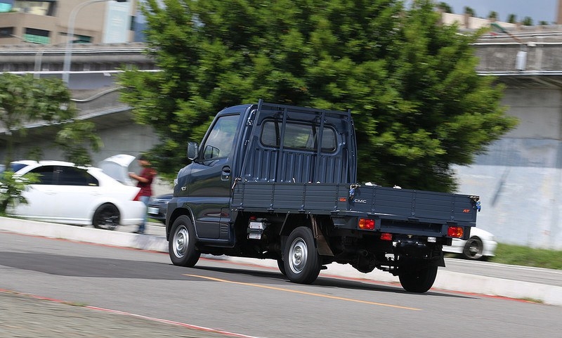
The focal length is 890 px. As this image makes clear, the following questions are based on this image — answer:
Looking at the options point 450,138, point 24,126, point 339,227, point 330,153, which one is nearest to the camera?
point 339,227

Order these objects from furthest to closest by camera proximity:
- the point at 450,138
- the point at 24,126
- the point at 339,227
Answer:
the point at 24,126, the point at 450,138, the point at 339,227

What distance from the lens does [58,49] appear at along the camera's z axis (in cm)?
6619

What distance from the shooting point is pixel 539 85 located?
100ft

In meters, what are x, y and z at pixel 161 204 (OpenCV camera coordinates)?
(-3.76, 1.10, 28.08)

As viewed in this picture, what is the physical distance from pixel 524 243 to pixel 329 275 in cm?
1671

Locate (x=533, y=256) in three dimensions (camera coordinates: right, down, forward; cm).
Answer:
(751, 259, 2661)

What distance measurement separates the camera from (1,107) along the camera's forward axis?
23.5 metres

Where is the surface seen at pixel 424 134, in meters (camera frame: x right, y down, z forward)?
(3.00, -0.72, 18.66)

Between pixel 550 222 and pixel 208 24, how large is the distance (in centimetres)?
1532

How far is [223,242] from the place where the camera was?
525 inches

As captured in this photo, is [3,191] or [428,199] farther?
[3,191]

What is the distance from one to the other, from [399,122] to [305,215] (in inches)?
294

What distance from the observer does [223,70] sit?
19.4m

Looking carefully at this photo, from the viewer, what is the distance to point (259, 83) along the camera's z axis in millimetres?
19016

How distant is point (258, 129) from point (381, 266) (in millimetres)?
2735

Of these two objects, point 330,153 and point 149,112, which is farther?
point 149,112

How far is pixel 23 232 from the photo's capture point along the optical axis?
2030cm

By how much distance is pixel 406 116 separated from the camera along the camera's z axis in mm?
19109

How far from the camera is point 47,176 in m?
21.5

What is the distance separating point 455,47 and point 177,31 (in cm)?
613

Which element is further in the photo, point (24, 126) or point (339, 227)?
point (24, 126)

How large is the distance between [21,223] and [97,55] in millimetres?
42018
